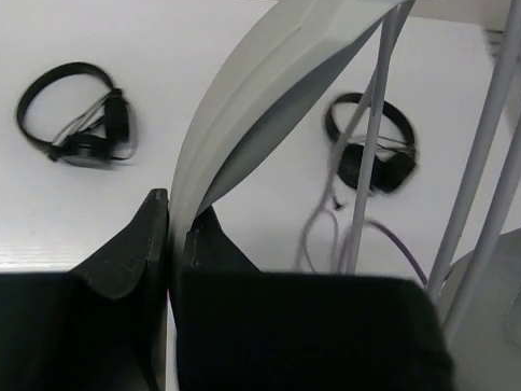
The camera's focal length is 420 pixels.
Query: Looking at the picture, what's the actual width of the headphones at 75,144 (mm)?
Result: Best guess: 160 millimetres.
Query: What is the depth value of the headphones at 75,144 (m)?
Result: Estimated at 0.560 metres.
